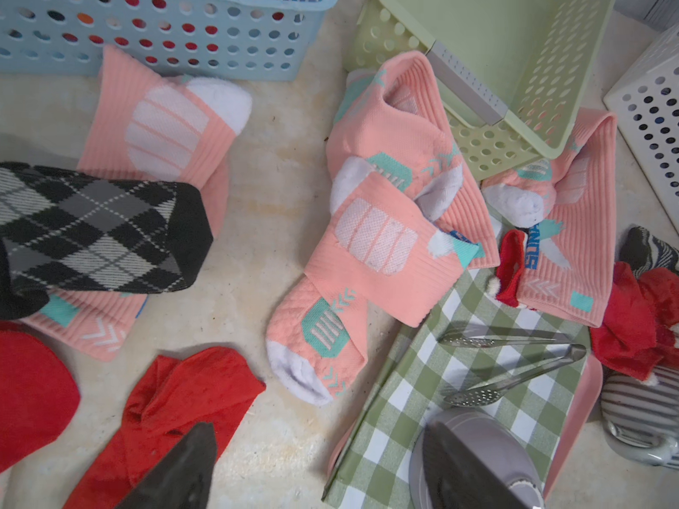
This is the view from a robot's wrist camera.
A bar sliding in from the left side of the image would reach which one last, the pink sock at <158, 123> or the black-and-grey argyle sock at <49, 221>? The pink sock
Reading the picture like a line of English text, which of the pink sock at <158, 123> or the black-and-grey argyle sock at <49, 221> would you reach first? The black-and-grey argyle sock
